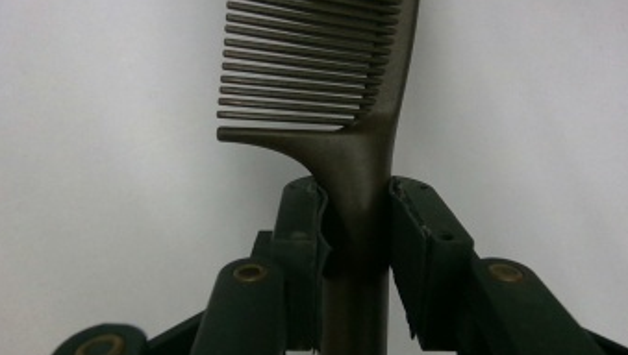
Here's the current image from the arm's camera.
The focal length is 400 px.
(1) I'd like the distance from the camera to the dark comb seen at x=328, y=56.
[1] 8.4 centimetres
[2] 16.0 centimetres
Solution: 1
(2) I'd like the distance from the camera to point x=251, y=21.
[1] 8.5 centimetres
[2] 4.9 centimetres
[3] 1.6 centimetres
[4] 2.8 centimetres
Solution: 1
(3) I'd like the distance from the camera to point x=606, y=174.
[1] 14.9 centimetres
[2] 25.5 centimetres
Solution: 1
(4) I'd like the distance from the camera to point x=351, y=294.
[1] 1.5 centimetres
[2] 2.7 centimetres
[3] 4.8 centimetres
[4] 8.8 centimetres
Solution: 4
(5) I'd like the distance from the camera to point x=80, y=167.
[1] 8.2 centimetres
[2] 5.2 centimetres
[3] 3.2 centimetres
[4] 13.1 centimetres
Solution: 4
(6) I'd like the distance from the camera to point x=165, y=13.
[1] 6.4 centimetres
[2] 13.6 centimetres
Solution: 2
